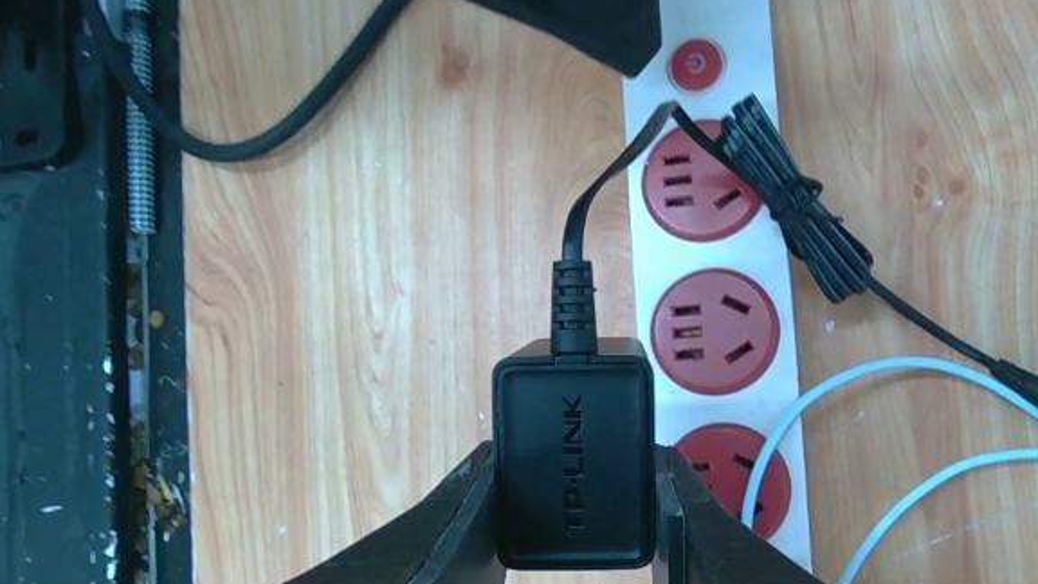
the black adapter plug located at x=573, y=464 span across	2.6 centimetres
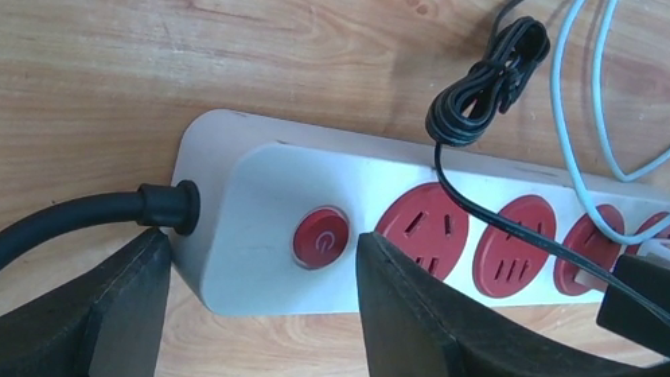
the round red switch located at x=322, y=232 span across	1.6 centimetres
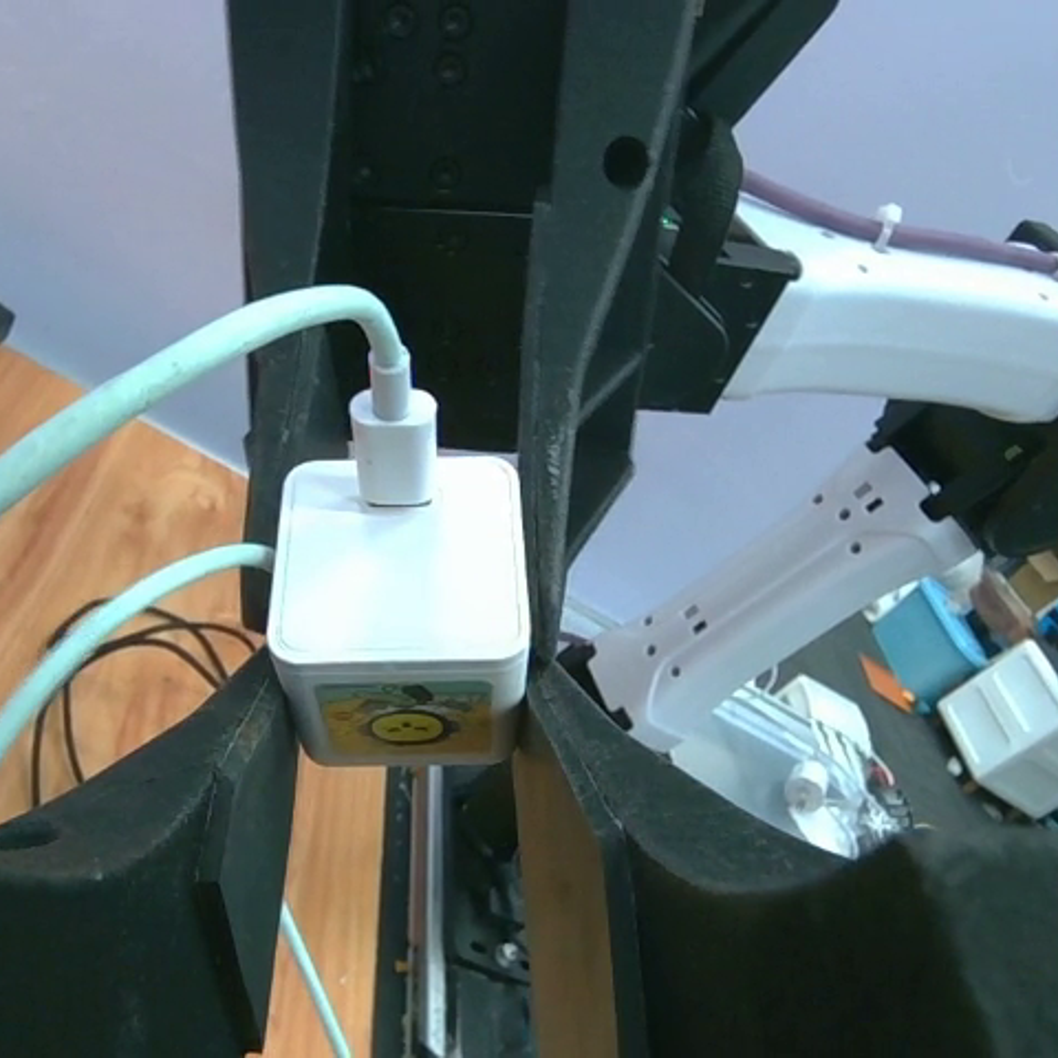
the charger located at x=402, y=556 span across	3.1 centimetres
